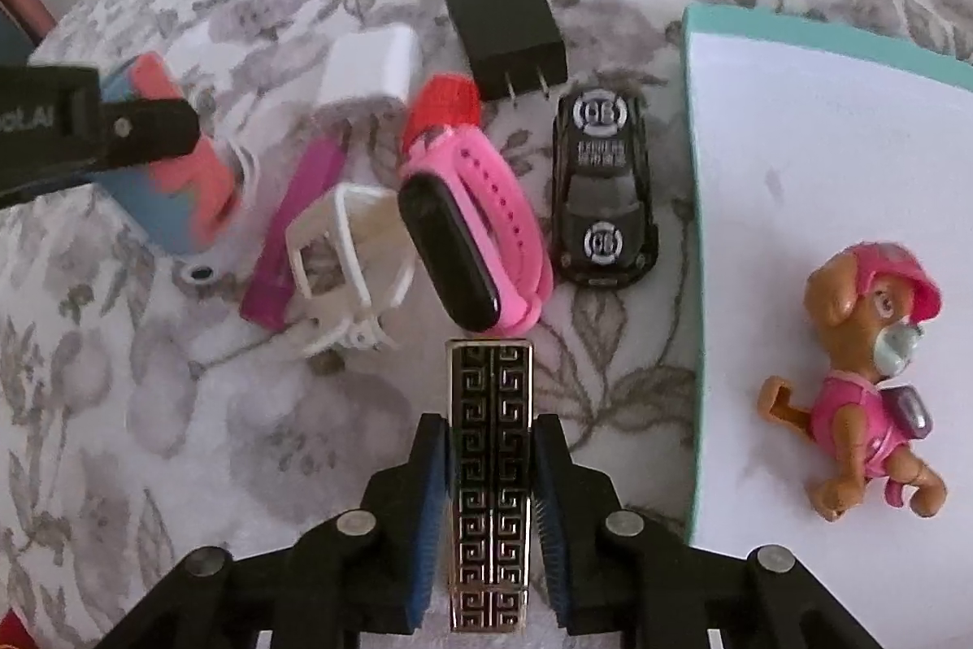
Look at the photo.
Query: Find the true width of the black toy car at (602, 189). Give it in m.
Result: 0.03 metres
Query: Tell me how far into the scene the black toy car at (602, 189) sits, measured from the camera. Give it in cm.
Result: 14 centimetres
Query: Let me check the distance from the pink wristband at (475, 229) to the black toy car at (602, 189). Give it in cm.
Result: 4 centimetres
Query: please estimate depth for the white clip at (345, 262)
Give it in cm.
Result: 13 centimetres
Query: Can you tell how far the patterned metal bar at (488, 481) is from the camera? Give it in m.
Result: 0.11 metres
